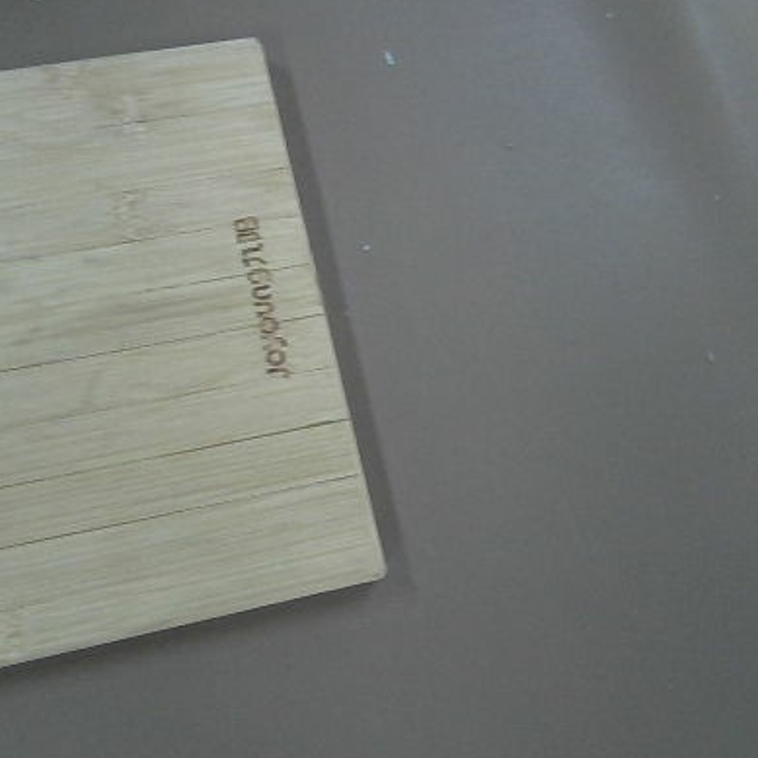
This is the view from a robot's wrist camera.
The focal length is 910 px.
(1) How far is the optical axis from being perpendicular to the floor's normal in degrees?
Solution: 77°.
